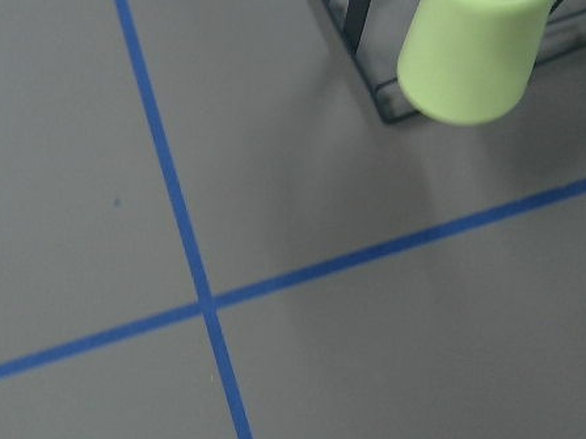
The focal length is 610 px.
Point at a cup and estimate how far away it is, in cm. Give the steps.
Pixel: (468, 55)
Opposite edges: (421, 2), (539, 45)
Size in the image = sqrt((539 - 421)^2 + (45 - 2)^2) = 126 px
Physical size: about 6.4 cm
Distance from the camera = focal length * physical size / size in the image = 610 * 6.4 / 126 = 31.0 cm
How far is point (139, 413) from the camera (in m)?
0.44
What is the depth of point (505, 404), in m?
0.42
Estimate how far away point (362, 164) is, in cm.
45.1
